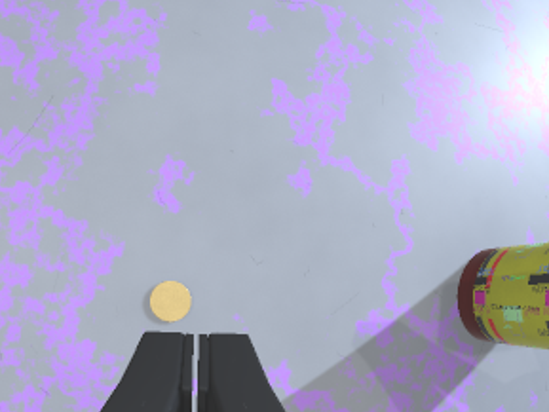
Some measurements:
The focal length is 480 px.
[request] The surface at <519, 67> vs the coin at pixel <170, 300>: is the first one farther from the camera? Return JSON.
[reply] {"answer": true}
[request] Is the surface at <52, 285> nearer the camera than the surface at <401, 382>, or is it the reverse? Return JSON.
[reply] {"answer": "surface at <52, 285>"}
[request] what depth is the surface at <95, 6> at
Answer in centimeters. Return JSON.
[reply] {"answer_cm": 23.5}
